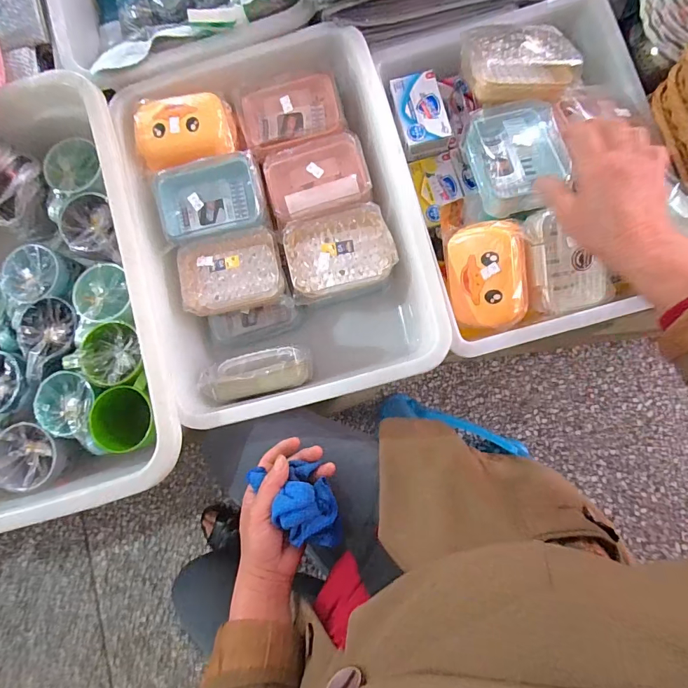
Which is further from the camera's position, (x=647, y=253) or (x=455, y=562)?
(x=647, y=253)

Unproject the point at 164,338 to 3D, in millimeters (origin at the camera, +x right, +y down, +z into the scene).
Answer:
(-218, -6, 500)

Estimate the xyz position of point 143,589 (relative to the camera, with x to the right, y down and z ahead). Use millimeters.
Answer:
(-522, 638, 1071)

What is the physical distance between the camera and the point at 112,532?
1.099 m

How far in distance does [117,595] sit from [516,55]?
1413mm

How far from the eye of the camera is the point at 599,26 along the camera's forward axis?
1.774 ft

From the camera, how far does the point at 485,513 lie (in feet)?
1.181

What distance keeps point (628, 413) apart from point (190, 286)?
1.040 metres

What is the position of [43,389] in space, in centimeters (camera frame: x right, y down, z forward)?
(-39.6, 5.9, 54.2)

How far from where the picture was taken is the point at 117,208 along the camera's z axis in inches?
19.63

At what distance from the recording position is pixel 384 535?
0.373 metres

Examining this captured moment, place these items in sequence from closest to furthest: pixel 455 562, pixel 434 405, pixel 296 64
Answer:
pixel 455 562
pixel 296 64
pixel 434 405

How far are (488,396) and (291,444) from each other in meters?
0.707

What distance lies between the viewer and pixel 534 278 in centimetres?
49.8

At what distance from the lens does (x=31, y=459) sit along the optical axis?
545 mm

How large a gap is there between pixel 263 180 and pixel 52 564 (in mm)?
1180

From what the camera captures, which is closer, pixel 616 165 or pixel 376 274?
pixel 616 165

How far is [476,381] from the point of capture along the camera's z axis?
103.6 cm

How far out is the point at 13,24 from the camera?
593 mm

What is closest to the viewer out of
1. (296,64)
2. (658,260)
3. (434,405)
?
(658,260)

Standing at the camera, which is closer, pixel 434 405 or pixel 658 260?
pixel 658 260

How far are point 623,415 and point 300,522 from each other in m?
0.937

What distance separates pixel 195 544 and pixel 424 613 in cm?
99.7
